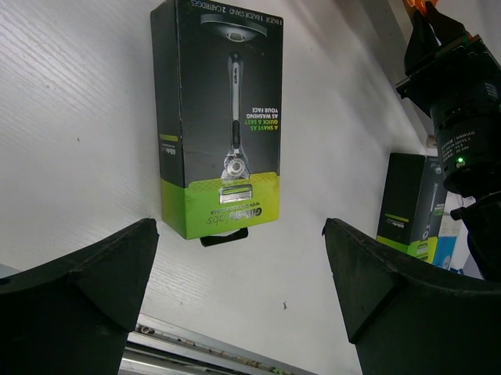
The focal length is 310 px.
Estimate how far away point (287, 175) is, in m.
0.365
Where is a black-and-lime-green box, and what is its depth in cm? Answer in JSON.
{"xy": [415, 197], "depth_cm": 44.7}
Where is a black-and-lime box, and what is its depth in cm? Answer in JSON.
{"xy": [218, 51], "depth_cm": 22.7}
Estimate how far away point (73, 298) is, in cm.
8.2
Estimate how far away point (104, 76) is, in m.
0.235
